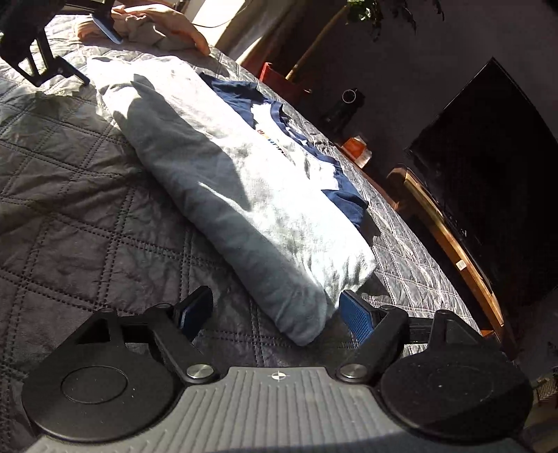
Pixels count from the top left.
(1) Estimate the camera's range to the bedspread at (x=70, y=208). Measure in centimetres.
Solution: It's 13 cm away.
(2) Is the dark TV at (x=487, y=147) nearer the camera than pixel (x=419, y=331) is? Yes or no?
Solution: no
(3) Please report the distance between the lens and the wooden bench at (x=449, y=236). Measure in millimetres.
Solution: Roughly 850 mm from the viewpoint.
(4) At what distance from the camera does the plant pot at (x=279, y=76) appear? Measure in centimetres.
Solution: The plant pot at (x=279, y=76) sits about 93 cm away.
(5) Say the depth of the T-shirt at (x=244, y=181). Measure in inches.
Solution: About 9 in from the camera.
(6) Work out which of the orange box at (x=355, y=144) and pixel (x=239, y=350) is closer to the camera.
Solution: Looks like pixel (x=239, y=350).
